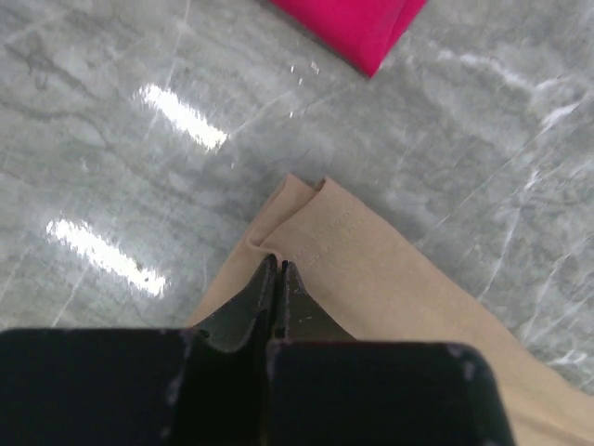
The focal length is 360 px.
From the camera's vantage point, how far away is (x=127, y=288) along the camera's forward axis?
0.152m

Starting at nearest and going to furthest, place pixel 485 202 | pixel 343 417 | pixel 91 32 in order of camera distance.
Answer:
pixel 343 417 < pixel 91 32 < pixel 485 202

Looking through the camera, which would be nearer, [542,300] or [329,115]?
[329,115]

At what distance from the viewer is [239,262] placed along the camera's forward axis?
0.156m

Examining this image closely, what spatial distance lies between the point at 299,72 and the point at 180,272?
0.098m

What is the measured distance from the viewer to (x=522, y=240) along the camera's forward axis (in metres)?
0.180

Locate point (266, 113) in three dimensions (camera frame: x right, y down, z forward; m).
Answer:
(-0.012, -0.046, 0.150)

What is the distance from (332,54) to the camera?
151 mm

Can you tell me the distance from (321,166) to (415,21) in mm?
74

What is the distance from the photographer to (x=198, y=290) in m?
0.157

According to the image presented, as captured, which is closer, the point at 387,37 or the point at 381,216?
the point at 387,37

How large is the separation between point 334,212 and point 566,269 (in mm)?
131

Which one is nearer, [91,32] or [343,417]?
[343,417]

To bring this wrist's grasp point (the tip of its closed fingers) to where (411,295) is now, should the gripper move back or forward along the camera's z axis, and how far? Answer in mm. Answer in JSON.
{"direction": "forward", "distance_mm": 22}

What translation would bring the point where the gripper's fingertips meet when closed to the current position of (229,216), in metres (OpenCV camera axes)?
(-0.022, -0.022, 0.005)

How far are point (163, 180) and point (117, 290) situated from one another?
50mm

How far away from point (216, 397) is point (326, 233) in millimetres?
116

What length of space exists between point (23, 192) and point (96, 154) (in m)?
0.031

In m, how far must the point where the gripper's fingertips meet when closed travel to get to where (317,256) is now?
0.020

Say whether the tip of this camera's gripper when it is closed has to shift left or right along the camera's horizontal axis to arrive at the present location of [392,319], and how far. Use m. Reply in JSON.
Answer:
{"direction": "right", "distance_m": 0.052}

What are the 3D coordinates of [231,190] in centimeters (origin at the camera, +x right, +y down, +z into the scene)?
(-2.7, -1.5, 15.3)

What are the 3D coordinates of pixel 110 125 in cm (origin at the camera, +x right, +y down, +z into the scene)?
(-7.2, -3.9, 14.1)

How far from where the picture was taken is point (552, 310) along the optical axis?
0.623 ft

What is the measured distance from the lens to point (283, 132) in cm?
15.2

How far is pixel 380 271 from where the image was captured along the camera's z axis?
16.7 centimetres

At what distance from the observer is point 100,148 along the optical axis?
0.465 feet

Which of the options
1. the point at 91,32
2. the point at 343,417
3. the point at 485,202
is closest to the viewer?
the point at 343,417
